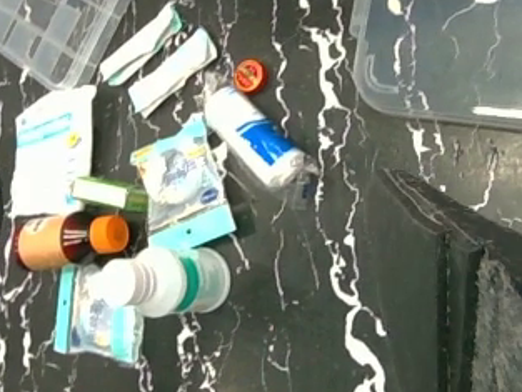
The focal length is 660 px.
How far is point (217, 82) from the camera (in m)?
0.516
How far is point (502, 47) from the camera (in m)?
0.404
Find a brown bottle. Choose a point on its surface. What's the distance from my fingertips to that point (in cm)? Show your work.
Where the fingertips would meet: pixel (182, 178), depth ≈ 14.9 cm
Brown bottle: pixel (55, 241), depth ≈ 51.8 cm
Forward = object depth − fingertip depth = 51.8 − 14.9 = 36.9 cm
Right of the fingertips ≈ -12.0 cm
Down from the fingertips ≈ 9.1 cm
Straight-line distance = √(forward² + right² + down²) = √(36.9² + (-12.0)² + 9.1²) = 39.9 cm
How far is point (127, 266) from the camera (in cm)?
40.5
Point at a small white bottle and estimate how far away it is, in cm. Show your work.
Location: (162, 281)
Edge pixels: (162, 249), (162, 316)
Size in the image = 316 − 249 = 67 px
Actual size ≈ 4.2 cm
Depth = focal length × actual size / size in the image = 660 × 4.2 / 67 = 41.4 cm
